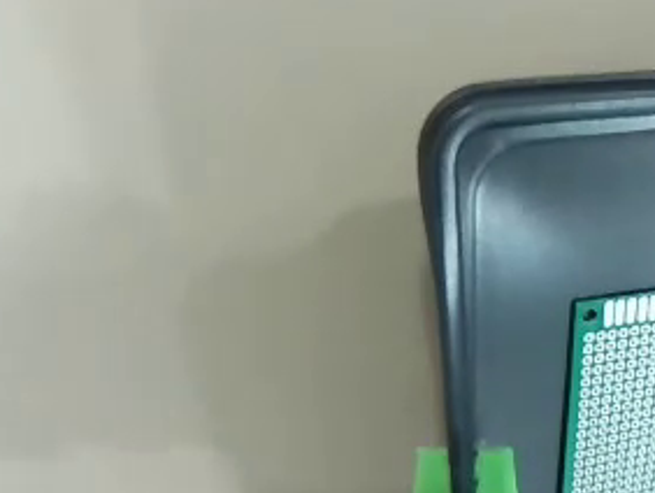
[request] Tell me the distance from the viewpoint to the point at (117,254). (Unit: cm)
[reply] Somewhere near 16.0 cm.
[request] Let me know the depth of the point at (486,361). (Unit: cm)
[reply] Somewhere near 15.3 cm.
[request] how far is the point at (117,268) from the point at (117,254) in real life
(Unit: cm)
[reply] That's roughly 0.3 cm.
